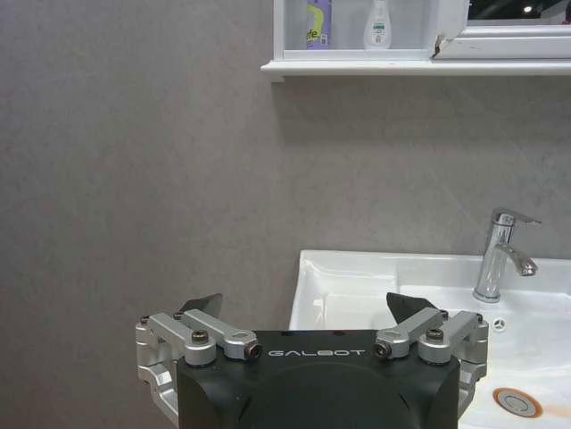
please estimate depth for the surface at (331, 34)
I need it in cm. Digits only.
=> 63.9
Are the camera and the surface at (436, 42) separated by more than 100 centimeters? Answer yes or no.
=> no
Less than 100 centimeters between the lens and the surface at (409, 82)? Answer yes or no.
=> yes
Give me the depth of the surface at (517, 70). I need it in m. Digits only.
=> 0.584
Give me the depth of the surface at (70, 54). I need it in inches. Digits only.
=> 29.9
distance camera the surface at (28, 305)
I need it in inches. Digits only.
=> 36.6
